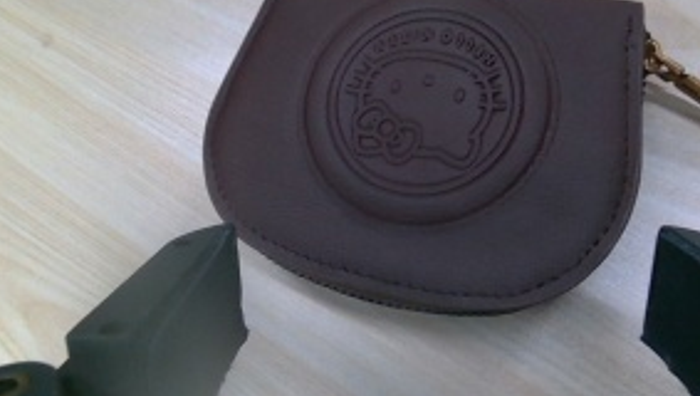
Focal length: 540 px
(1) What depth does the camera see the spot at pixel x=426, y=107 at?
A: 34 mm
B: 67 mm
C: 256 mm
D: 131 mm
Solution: D
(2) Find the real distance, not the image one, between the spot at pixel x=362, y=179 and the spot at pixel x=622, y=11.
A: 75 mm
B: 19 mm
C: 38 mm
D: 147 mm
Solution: A
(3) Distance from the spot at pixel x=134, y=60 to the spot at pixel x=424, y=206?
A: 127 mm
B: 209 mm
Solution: A
